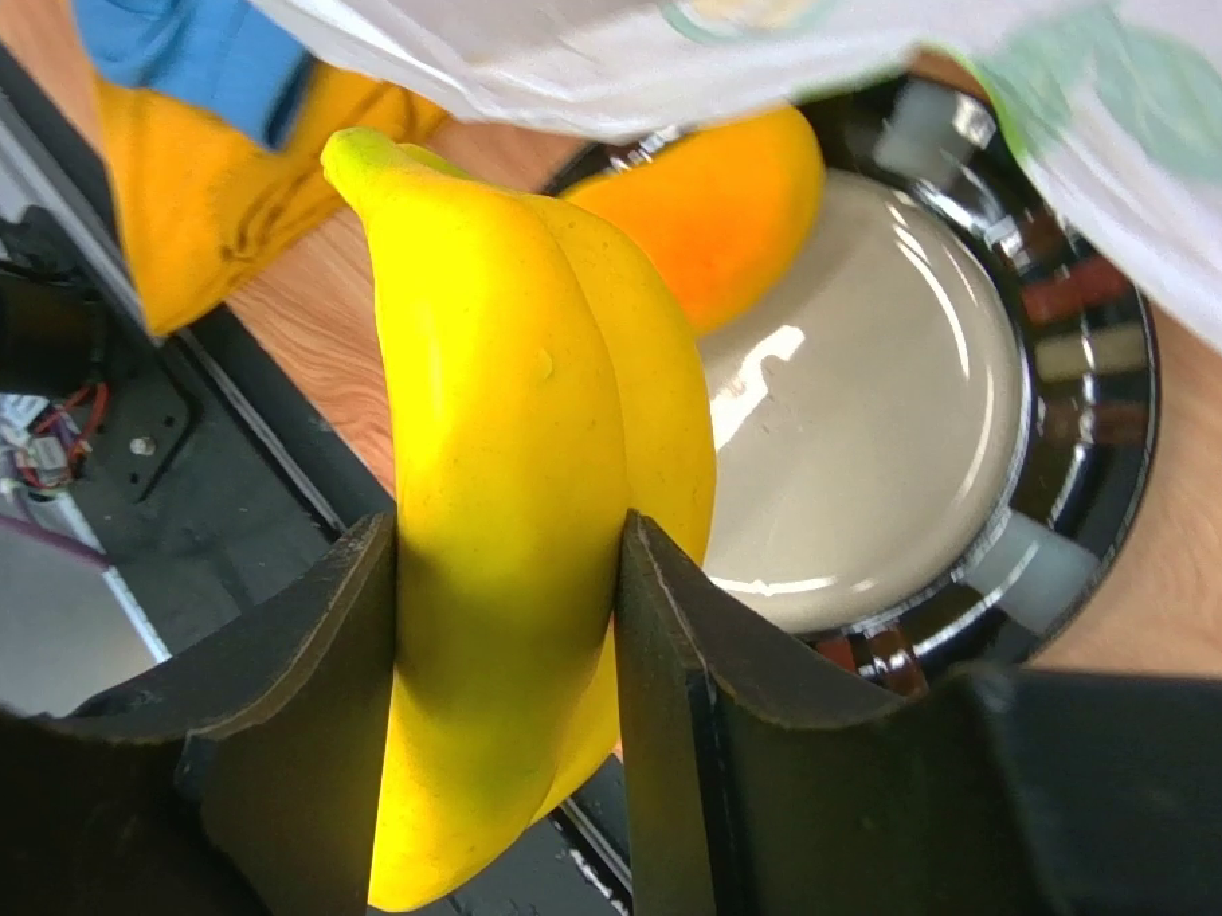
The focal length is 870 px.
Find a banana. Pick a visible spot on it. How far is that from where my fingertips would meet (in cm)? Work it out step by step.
Where the fingertips would meet: at (496, 529), depth: about 14.9 cm
Banana: at (502, 387), depth: about 12.3 cm
Forward = object depth - fingertip depth = 12.3 - 14.9 = -2.6 cm
Right of the fingertips: about 0.1 cm
Down from the fingertips: about -2.3 cm
Total distance = sqrt(forward^2 + right^2 + down^2) = sqrt((-2.6)^2 + 0.1^2 + (-2.3)^2) = 3.5 cm
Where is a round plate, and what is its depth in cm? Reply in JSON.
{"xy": [908, 134], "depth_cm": 27.2}
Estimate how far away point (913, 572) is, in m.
0.273
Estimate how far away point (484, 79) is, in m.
0.205
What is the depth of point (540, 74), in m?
0.209
